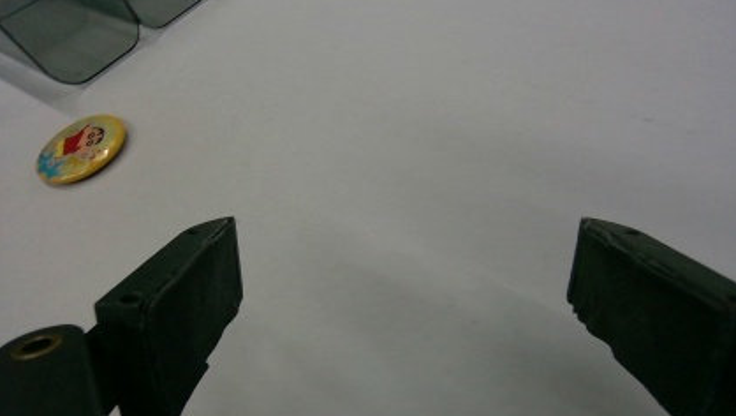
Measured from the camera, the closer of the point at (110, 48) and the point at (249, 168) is the point at (249, 168).
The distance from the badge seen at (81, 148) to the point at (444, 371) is 7.5 inches.
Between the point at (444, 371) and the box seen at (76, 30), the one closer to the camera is the point at (444, 371).
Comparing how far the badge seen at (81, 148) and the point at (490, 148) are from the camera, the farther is the badge seen at (81, 148).
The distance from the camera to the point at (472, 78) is 7.1 inches.
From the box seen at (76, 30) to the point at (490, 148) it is 9.0 inches.
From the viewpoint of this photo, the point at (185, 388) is 2.6 inches away.
